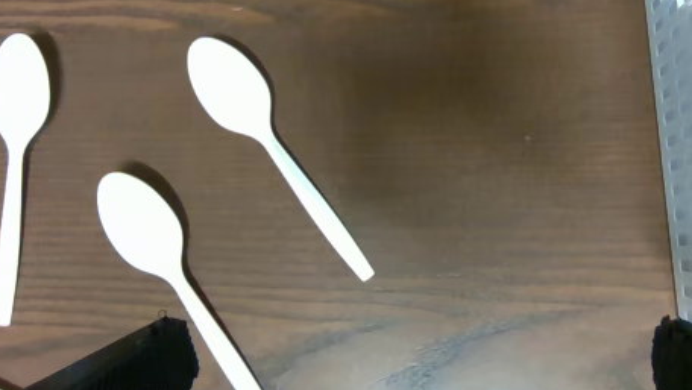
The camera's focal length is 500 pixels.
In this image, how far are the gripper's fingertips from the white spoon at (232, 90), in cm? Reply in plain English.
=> The straight-line distance between the gripper tips and the white spoon at (232, 90) is 24.0 cm.
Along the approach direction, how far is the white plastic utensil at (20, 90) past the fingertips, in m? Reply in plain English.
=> Only counting the approach direction, the white plastic utensil at (20, 90) is forward of the fingertip plane by 0.215 m.
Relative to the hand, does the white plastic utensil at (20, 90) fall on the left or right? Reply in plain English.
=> To grasp the white plastic utensil at (20, 90), the jaws have to slide left.
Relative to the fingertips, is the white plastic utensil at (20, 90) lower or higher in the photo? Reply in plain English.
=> The white plastic utensil at (20, 90) is higher in the photo.
